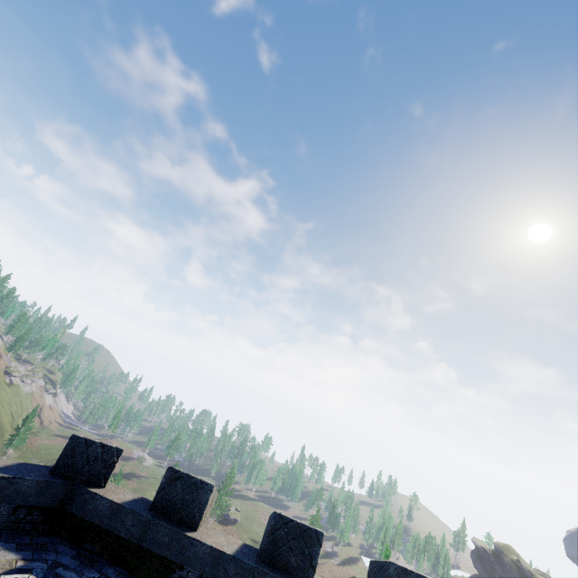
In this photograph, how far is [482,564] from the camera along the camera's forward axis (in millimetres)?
76500

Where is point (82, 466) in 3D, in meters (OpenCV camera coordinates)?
(-5.32, 4.57, 7.45)

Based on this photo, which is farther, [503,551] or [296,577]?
[503,551]

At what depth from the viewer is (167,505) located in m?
7.34

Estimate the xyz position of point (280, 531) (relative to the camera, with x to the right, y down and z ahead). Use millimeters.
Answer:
(-213, 6011, 7164)

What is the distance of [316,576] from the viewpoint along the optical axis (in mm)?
7238

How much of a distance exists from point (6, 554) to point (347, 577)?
100448 millimetres

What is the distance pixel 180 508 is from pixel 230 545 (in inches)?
61.0

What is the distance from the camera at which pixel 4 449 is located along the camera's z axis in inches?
2566

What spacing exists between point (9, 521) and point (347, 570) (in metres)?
105

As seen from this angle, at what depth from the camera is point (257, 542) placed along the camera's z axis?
3066 inches

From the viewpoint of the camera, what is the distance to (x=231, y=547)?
7059 mm

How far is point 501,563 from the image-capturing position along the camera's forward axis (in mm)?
73438

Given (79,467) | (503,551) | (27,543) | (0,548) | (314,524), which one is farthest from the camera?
(503,551)

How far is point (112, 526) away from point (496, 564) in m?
108

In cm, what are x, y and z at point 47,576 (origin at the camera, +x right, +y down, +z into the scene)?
(-475, 566, 569)

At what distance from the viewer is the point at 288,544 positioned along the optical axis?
7070mm

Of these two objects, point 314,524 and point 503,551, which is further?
point 503,551

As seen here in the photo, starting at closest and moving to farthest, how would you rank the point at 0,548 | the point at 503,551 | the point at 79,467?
the point at 0,548, the point at 79,467, the point at 503,551

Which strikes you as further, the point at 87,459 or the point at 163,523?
the point at 87,459

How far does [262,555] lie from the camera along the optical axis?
6.98 meters

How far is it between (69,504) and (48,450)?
103 metres

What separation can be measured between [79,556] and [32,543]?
1026 mm
